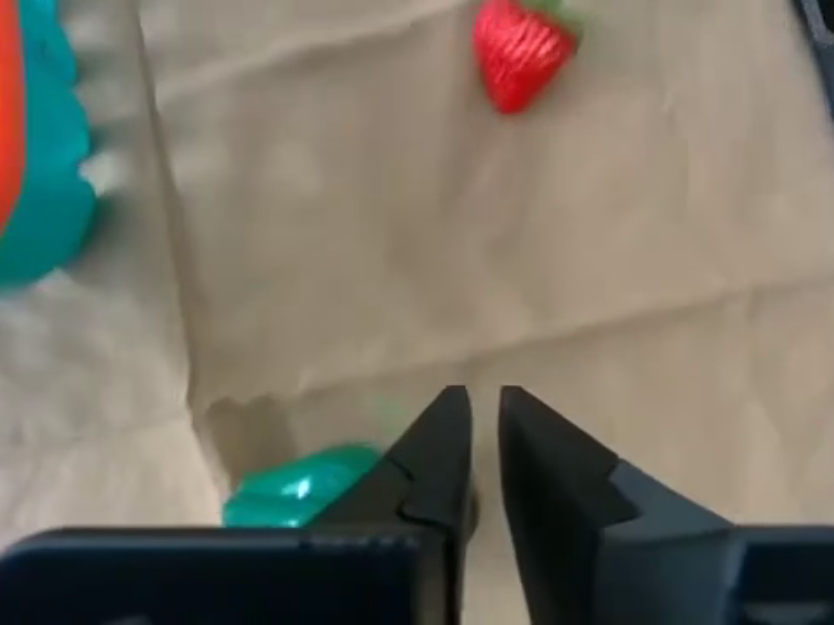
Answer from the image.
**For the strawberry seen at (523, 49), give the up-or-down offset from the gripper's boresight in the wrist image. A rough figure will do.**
74mm up

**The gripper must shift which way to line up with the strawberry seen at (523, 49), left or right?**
right

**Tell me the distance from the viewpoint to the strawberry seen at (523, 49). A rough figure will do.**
roughly 171mm

